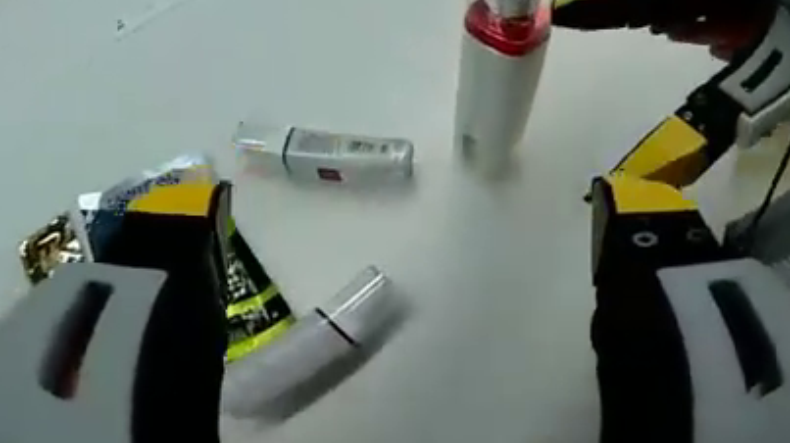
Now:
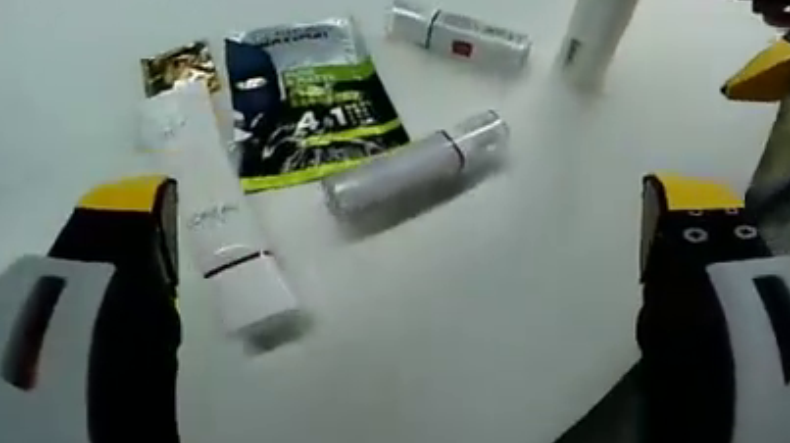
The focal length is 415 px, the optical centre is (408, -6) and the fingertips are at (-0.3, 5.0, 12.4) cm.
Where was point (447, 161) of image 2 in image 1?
[332, 343]
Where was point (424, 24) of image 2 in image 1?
[276, 156]
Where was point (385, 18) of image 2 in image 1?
[235, 152]
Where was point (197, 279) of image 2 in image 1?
out of view
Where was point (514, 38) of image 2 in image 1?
[389, 147]
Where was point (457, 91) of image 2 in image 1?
[338, 224]
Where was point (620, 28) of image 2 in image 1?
[525, 102]
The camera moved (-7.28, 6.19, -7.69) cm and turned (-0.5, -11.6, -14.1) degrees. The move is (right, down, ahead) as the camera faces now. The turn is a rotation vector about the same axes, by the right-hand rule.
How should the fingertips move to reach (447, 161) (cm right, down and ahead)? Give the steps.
In image 1: (332, 343)
Lens distortion: too large to triangulate
Depth: about 23.6 cm
Right of the camera: about 2.4 cm
Down from the camera: about 10.1 cm
From the fingertips = (right, down, depth) - fingertips = (2.4, 10.1, 23.6) - (-0.3, 5.0, 12.4) = (2.7, 5.1, 11.2) cm
Between the fingers? no
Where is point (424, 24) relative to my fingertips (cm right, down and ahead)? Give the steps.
In image 1: (276, 156)
Lens distortion: too large to triangulate
Depth: about 34.9 cm
Right of the camera = (x - centre x) * depth / focal length = (424 - 408) * 34.9 / 415 = 1.3 cm
Down from the camera = (y - centre y) * depth / focal length = (24 - (-6)) * 34.9 / 415 = 2.5 cm
From the fingertips = (right, down, depth) - fingertips = (1.3, 2.5, 34.9) - (-0.3, 5.0, 12.4) = (1.6, -2.5, 22.5) cm
Between the fingers? no
